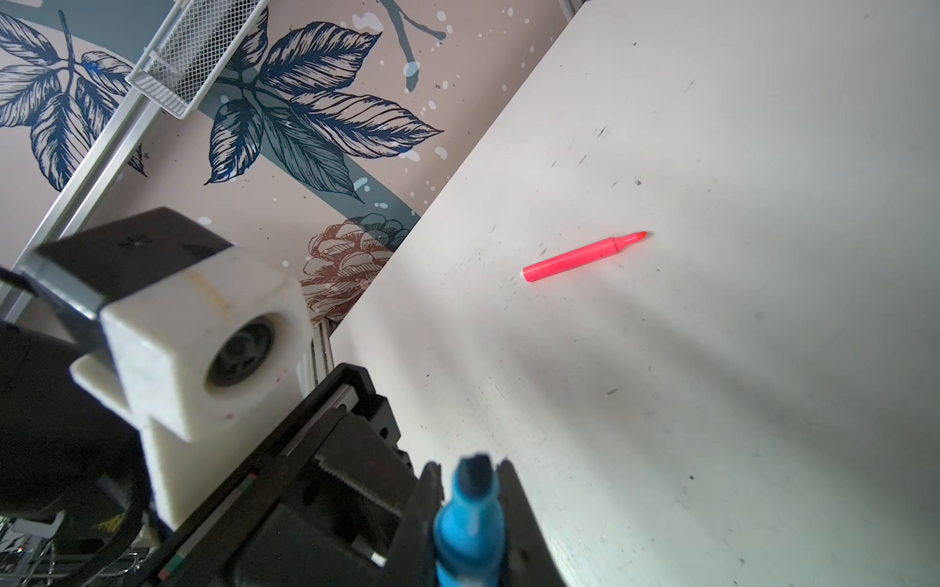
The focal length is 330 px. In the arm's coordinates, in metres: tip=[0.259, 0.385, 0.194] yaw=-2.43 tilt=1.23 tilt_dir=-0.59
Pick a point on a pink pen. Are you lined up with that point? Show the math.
Pink pen: at (612, 245)
Where the gripper would land, going straight down: (465, 476)
Error right in the image ≈ 0.042 m
Error up in the image ≈ 0.195 m
Image right, in the arm's axes = (cos(yaw), sin(yaw)) = (cos(-2.43), sin(-2.43)) = (-0.757, -0.653)
Image up, in the arm's axes = (-sin(yaw), cos(yaw)) = (0.653, -0.757)
Move = error right × image right + error up × image up = 0.042 × (-0.757, -0.653) + 0.195 × (0.653, -0.757) = (0.096, -0.175) m
Goal = tip + move = (0.259, 0.385) + (0.096, -0.175) = (0.355, 0.210) m
Distance to move = √(0.096² + (-0.175)²) = 0.200 m
Lined up (within 0.02 m)? 0.200 ≥ 0.02, so no
